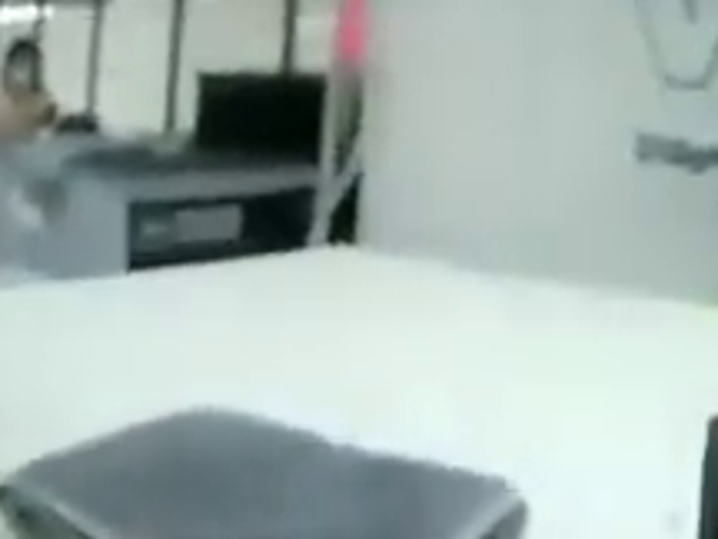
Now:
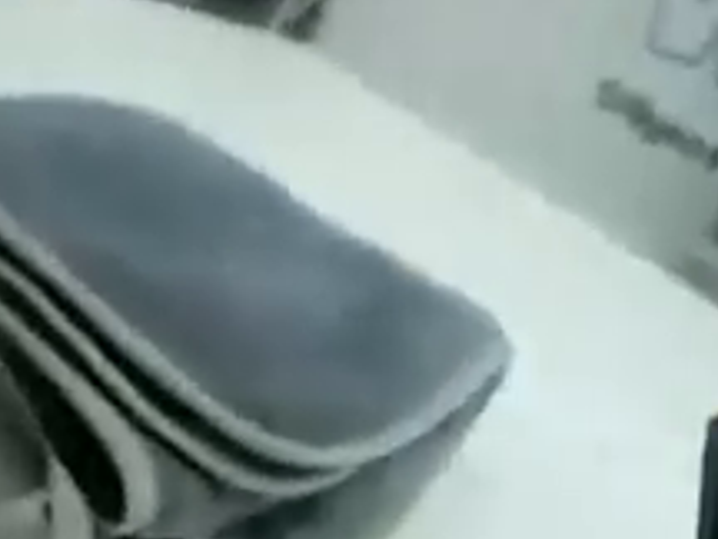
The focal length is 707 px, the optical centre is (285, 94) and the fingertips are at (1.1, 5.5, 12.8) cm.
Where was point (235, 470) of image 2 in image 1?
out of view
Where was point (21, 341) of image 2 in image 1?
out of view
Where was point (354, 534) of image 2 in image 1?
out of view
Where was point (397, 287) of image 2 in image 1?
[406, 483]
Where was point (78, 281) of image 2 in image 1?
out of view
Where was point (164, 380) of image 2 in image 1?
out of view
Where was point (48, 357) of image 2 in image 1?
out of view
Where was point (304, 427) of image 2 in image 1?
out of view
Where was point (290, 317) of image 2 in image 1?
[322, 538]
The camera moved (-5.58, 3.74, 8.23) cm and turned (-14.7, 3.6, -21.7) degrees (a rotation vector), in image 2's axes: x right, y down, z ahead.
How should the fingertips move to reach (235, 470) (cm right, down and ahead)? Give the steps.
Match in image 1: out of view, so can't triangulate
Depth: about 12.8 cm
Right of the camera: about -1.0 cm
Down from the camera: about 7.6 cm
From the fingertips = (right, down, depth) - fingertips = (-1.0, 7.6, 12.8) - (1.1, 5.5, 12.8) = (-2.1, 2.1, 0.0) cm
Would closing now pinch that exact spot? no
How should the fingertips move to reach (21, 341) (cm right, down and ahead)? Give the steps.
Match in image 1: out of view, so can't triangulate
Depth: about 14.5 cm
Right of the camera: about -6.0 cm
Down from the camera: about 5.6 cm
From the fingertips = (right, down, depth) - fingertips = (-6.0, 5.6, 14.5) - (1.1, 5.5, 12.8) = (-7.1, 0.1, 1.7) cm
Would closing now pinch that exact spot? no
